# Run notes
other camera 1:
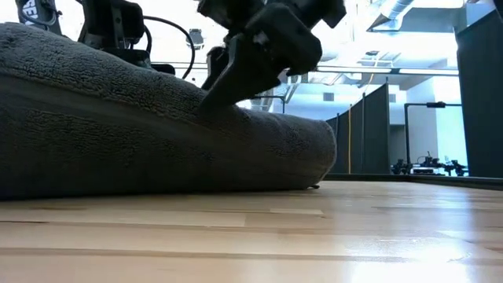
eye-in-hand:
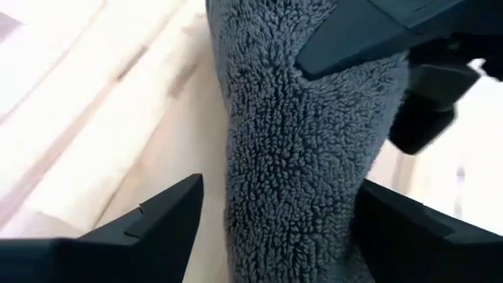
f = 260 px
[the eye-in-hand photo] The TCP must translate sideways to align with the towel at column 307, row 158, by 6mm right.
